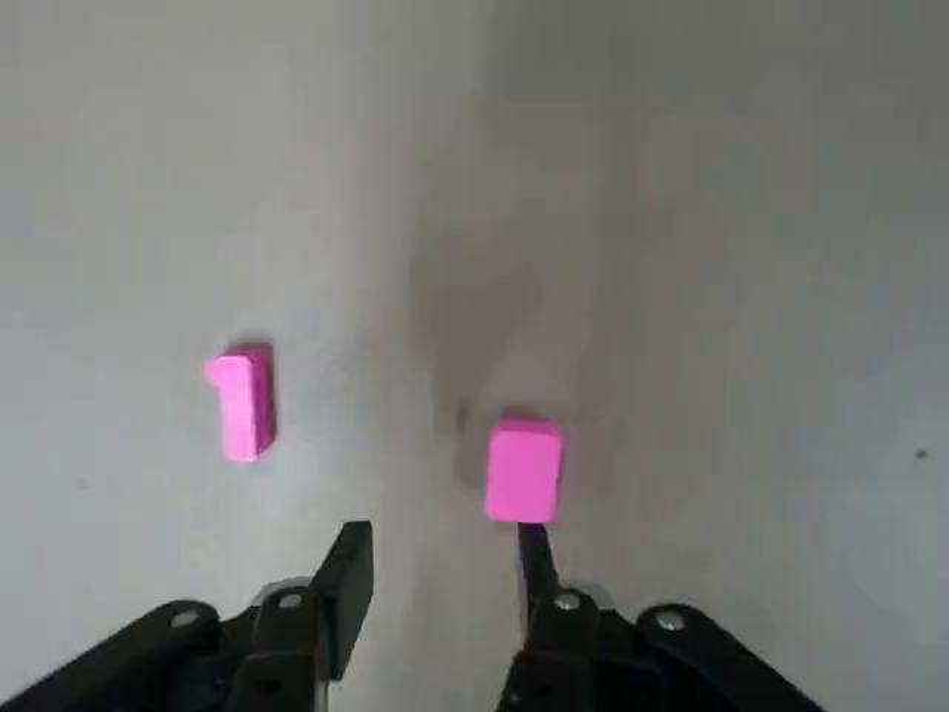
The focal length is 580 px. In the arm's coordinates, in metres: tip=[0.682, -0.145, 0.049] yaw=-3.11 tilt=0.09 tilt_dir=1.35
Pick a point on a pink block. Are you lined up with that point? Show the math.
Pink block: pixel (525, 470)
Going straight down, the gripper lands at: (459, 476)
Offset right in the image ≈ 0.023 m
Offset up in the image ≈ 0.006 m
Image right, in the arm's axes = (cos(yaw), sin(yaw)) = (cos(-3.11), sin(-3.11)) = (-1.000, -0.032)
Image up, in the arm's axes = (-sin(yaw), cos(yaw)) = (0.032, -1.000)
Move = offset right * image right + offset up * image up = 0.023 * (-1.000, -0.032) + 0.006 * (0.032, -1.000) = (-0.023, -0.007) m
Goal = tip + move = (0.682, -0.145) + (-0.023, -0.007) = (0.659, -0.152) m
Length of the move = sqrt((-0.023)^2 + (-0.007)^2) = 0.024 m
Lined up (within 0.02 m)? 0.024 >= 0.02, so no
